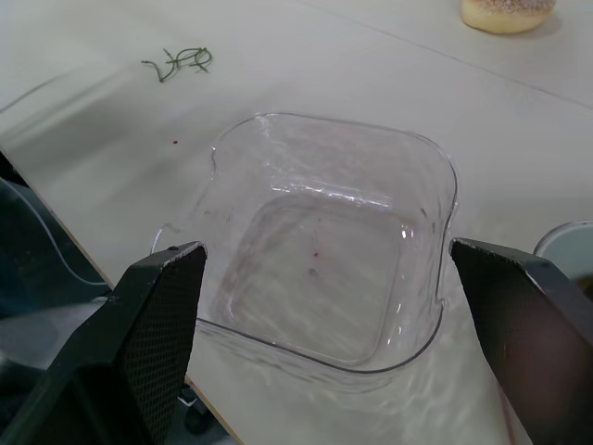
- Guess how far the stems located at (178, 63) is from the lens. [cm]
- 42.4 cm
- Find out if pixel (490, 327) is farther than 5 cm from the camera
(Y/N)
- Y
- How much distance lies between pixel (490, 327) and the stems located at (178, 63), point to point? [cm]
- 43.8 cm
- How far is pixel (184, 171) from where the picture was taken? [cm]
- 32.6 cm
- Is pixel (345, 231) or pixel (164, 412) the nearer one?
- pixel (164, 412)
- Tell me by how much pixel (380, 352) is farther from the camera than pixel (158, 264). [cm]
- 14.9 cm
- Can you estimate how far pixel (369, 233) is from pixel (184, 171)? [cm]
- 17.1 cm
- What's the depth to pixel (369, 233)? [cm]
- 27.1 cm
